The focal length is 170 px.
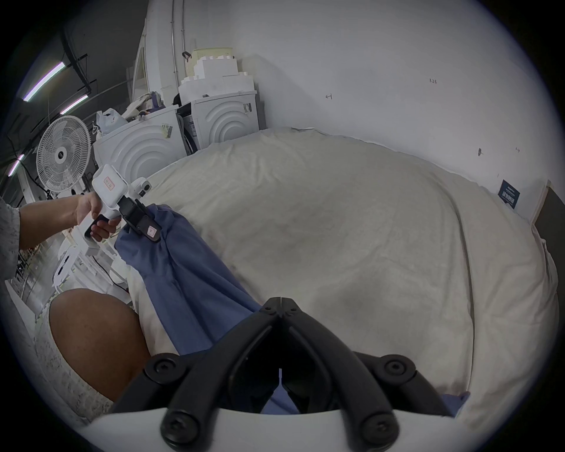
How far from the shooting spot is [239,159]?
24.12 inches

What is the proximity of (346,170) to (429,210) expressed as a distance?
10.45 inches

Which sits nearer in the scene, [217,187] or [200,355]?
[200,355]

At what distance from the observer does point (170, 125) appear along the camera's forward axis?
0.736 meters

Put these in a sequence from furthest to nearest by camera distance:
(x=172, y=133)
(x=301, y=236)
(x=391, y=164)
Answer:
(x=172, y=133) → (x=391, y=164) → (x=301, y=236)

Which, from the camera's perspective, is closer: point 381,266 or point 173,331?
point 173,331

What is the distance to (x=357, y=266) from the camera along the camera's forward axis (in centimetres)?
22.7

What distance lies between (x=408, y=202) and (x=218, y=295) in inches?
17.17

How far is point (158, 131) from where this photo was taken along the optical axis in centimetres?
69.6

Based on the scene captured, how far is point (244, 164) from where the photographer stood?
1.843ft

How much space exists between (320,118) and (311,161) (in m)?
0.717

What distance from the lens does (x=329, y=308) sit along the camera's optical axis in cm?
18.7

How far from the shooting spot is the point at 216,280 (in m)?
0.205

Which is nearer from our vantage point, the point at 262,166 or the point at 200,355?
the point at 200,355

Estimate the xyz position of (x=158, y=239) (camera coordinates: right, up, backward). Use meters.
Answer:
(-0.253, -0.027, -0.279)

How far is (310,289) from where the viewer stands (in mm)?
210

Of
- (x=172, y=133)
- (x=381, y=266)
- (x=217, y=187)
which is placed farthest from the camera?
(x=172, y=133)

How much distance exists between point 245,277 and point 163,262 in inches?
6.44

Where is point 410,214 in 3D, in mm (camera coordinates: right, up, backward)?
(280, 27, -298)

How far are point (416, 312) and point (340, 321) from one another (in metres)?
0.110

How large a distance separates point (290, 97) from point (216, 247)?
1.273 metres

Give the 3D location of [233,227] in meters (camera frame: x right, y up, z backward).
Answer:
(-0.095, -0.003, -0.317)

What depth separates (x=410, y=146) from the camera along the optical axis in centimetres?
69.2
